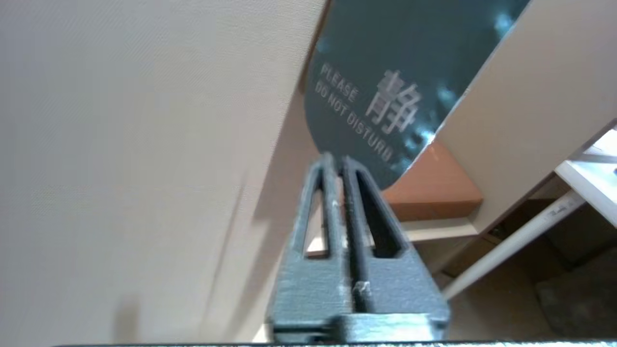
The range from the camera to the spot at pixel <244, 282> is 45.6 centimetres.
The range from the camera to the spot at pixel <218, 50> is 20.4 centimetres.
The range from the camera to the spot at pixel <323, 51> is 20.6 centimetres.
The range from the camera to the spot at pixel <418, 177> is 83.1 centimetres.
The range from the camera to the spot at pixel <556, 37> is 73.1 centimetres.
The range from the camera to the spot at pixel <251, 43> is 20.8 centimetres.
